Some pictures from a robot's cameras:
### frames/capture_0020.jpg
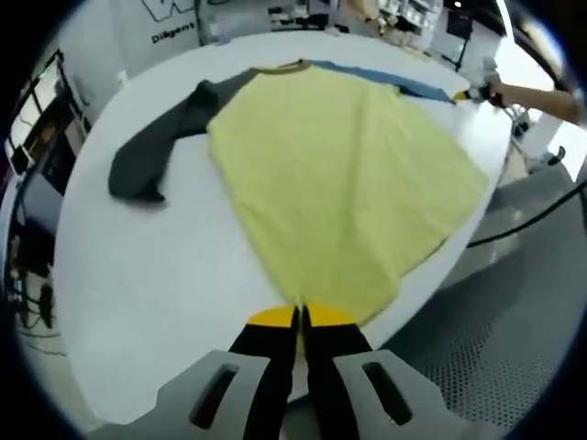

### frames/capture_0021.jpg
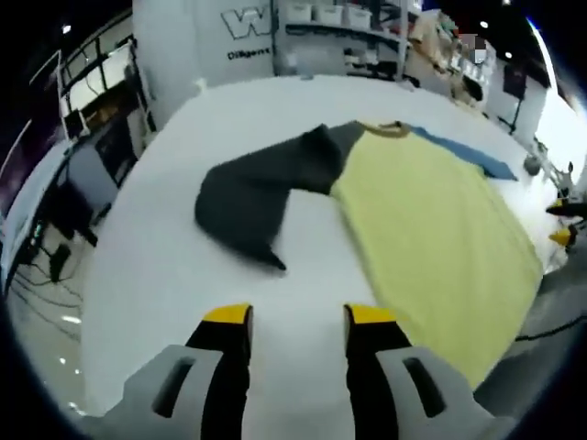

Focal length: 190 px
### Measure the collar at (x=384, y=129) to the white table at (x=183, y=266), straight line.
~27.9 centimeters

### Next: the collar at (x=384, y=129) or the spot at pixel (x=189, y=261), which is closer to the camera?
The spot at pixel (x=189, y=261).

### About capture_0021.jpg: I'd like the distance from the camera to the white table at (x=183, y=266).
Roughly 13.8 centimeters from the viewpoint.

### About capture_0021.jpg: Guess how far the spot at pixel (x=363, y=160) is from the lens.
Maybe 19.6 centimeters.

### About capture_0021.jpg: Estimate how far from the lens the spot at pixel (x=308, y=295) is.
The camera is 13.8 centimeters from the spot at pixel (x=308, y=295).

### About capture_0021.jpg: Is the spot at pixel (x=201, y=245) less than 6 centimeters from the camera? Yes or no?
no

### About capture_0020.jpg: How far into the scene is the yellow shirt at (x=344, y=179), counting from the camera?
17.6 centimeters, roughly.

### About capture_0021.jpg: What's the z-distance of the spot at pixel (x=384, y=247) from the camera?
I'd say 15.7 centimeters.

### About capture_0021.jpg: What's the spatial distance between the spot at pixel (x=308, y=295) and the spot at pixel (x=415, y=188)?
Just about 15.9 centimeters.

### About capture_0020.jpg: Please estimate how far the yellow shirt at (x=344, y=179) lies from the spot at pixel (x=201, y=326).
Roughly 17.7 centimeters in a straight line.

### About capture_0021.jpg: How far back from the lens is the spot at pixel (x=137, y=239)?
Around 14.2 centimeters.

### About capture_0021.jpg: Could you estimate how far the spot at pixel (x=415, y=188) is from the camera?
The depth is 18.6 centimeters.

